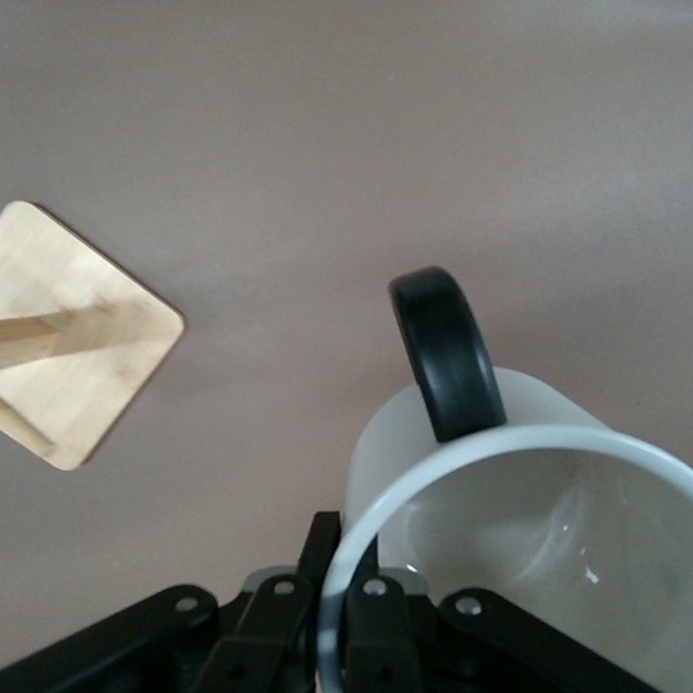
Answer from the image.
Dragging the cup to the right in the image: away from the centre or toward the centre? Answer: away from the centre
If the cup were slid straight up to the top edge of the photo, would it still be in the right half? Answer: yes
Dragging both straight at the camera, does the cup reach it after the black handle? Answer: yes
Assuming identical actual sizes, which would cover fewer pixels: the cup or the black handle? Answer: the cup
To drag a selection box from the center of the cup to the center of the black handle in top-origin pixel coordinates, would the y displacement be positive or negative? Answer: negative
